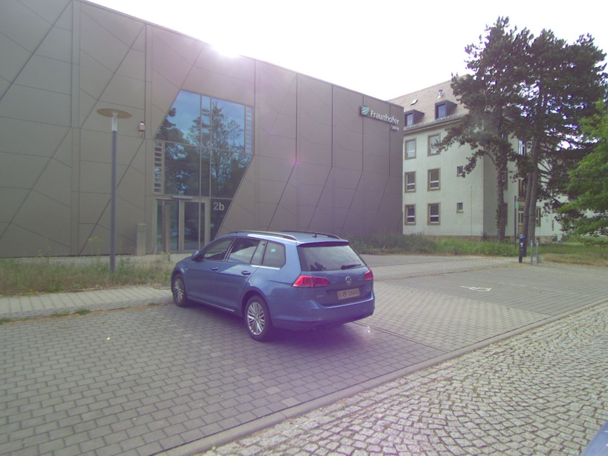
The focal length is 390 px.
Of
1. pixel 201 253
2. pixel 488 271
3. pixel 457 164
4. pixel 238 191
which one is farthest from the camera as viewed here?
pixel 457 164

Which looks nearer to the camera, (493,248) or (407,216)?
(493,248)

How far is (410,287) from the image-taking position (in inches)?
396

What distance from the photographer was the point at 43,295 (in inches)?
315

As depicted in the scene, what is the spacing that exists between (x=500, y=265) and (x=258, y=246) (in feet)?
44.9

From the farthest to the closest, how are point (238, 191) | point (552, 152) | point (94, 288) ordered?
point (552, 152)
point (238, 191)
point (94, 288)

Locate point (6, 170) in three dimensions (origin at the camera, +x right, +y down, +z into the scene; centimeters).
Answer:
(-1067, -199, 1408)

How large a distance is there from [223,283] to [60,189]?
12.3 m

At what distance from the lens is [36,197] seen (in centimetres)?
1462

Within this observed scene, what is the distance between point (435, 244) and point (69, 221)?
1852cm

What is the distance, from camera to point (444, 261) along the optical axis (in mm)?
16970

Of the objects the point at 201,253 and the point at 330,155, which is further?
the point at 330,155

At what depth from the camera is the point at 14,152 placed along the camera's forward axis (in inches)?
560

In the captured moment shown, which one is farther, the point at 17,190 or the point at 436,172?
the point at 436,172

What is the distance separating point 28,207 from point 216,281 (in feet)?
39.7

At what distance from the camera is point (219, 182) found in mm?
42020

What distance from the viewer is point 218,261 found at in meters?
6.38

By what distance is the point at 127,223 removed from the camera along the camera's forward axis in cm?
1655

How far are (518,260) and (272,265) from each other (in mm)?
16833

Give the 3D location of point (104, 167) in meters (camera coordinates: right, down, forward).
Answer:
(-8.17, -2.38, 16.04)

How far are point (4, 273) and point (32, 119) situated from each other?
28.5 ft

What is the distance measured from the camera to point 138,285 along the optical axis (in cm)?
936

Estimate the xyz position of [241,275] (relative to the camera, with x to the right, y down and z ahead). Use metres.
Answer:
(-0.94, 0.69, 5.85)
